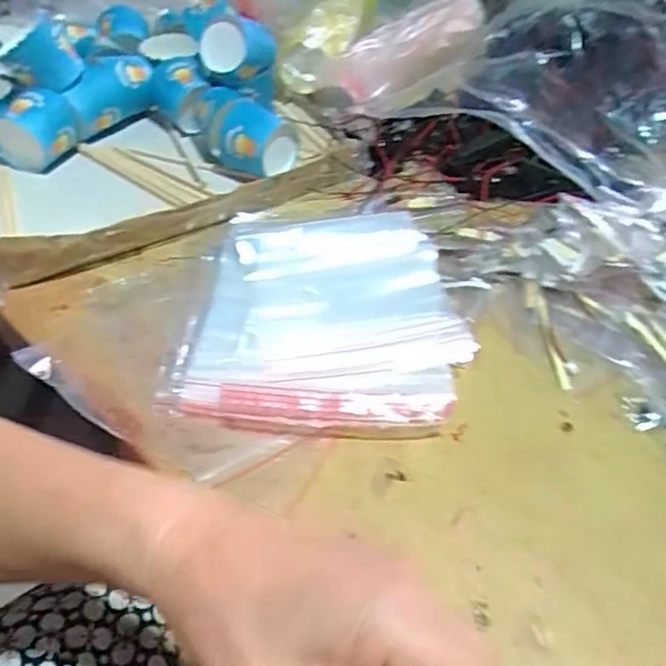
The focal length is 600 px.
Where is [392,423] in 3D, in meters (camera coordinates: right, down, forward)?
(0.034, 0.051, 0.341)

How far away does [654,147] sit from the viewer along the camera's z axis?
0.569m

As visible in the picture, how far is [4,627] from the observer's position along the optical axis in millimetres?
431

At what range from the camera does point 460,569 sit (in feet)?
0.979

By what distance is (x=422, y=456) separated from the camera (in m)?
0.345

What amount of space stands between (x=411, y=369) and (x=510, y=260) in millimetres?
143

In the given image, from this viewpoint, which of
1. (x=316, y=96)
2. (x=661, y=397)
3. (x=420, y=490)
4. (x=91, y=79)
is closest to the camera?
(x=420, y=490)

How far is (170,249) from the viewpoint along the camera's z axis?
0.460m

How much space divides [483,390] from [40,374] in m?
0.267

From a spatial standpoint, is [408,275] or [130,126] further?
[130,126]

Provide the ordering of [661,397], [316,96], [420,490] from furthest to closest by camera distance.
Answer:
1. [316,96]
2. [661,397]
3. [420,490]

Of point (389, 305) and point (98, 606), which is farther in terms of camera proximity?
point (98, 606)

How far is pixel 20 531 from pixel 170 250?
0.883 feet

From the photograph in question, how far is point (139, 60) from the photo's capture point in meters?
0.581

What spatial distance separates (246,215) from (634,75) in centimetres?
44.1

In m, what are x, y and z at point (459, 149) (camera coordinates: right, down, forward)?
(0.118, -0.172, 0.562)

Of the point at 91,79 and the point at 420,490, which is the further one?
the point at 91,79

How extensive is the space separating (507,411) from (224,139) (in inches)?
13.28

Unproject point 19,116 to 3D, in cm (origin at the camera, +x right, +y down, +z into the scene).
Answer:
(-25.8, -17.8, 49.3)

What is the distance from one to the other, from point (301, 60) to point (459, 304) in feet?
1.078

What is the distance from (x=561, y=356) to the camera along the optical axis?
0.399 m

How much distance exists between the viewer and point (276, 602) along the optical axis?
188mm

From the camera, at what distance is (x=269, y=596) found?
0.189 meters
